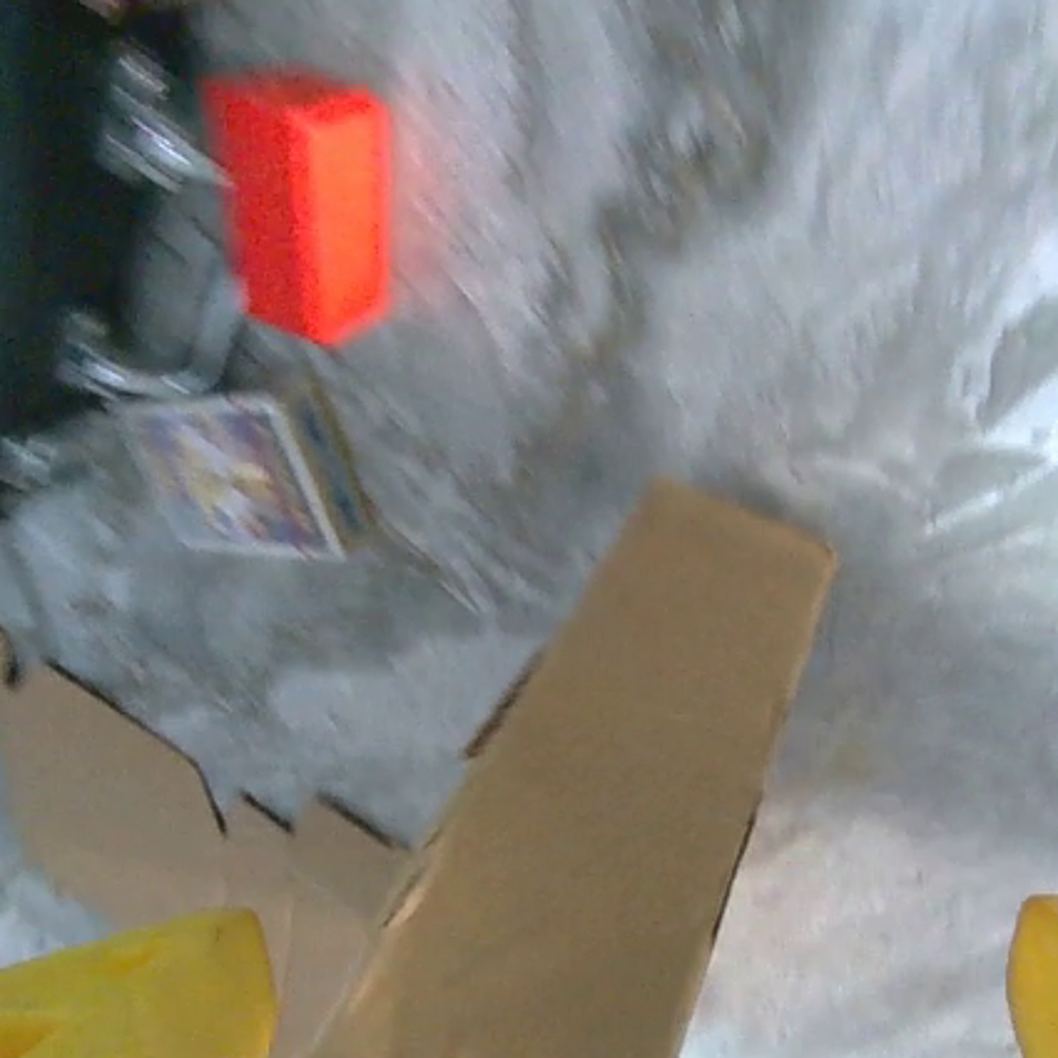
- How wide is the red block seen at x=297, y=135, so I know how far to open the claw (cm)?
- About 4.0 cm, judging by the image.
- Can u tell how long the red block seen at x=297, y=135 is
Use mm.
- Roughly 65 mm.
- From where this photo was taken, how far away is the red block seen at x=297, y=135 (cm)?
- About 23.0 cm.
